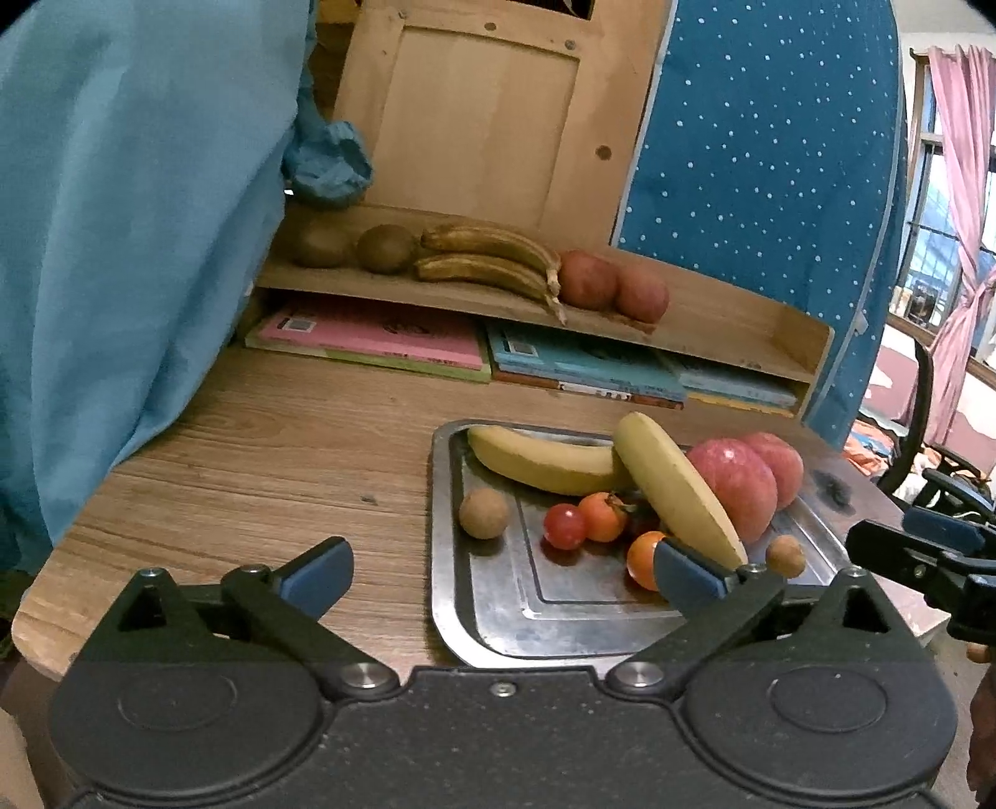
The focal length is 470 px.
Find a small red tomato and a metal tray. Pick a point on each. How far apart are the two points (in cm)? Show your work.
Small red tomato: pixel (561, 523), depth: about 23.9 cm
Metal tray: pixel (513, 602), depth: about 20.7 cm
Gap in the image plane: about 4.0 cm
Depth gap = 23.9 - 20.7 = 3.2 cm
Straight-line distance = sqrt(gap in the image plane^2 + depth gap^2) = sqrt(4.0^2 + 3.2^2) = 5.1 cm
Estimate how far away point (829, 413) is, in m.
0.617
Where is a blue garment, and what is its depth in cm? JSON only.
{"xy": [769, 172], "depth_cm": 48.6}
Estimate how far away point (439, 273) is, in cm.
44.3
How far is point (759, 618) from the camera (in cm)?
7.3
